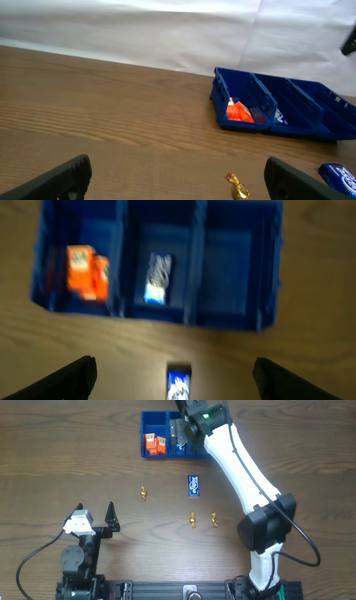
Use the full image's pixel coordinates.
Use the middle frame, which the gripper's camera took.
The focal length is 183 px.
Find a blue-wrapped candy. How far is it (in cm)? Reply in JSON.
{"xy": [157, 278], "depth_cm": 28.2}
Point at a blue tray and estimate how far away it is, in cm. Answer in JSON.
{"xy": [233, 273], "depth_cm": 29.6}
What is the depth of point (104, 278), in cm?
26.8
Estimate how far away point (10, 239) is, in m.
0.305
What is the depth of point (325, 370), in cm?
29.0
